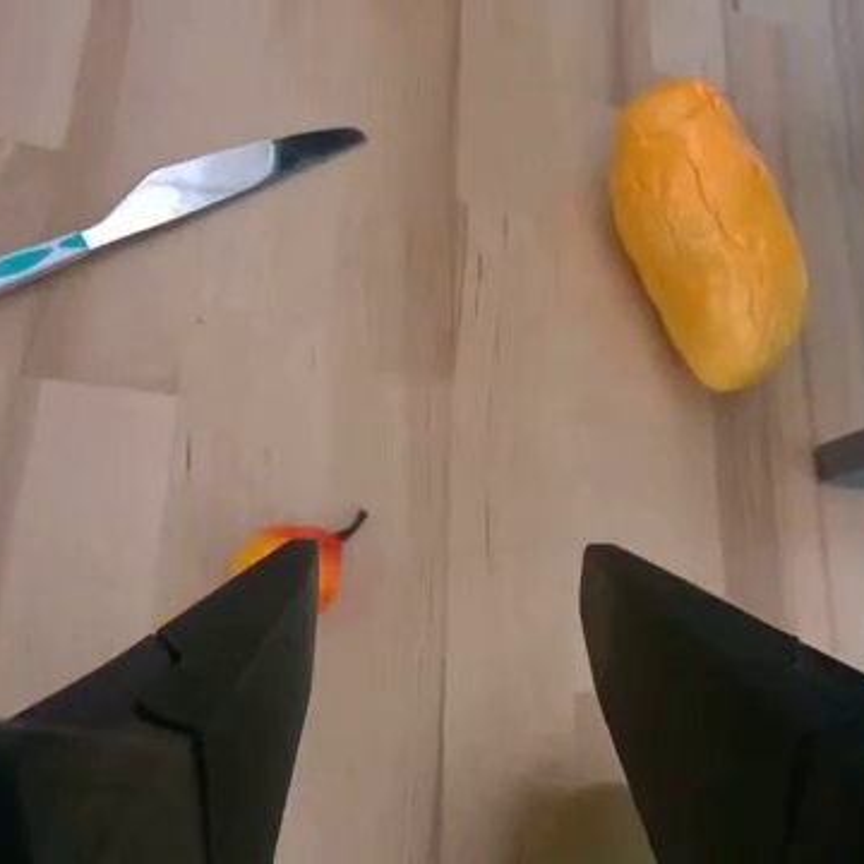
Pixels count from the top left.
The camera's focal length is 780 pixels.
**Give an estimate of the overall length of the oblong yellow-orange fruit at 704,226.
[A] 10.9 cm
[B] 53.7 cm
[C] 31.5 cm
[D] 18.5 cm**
A

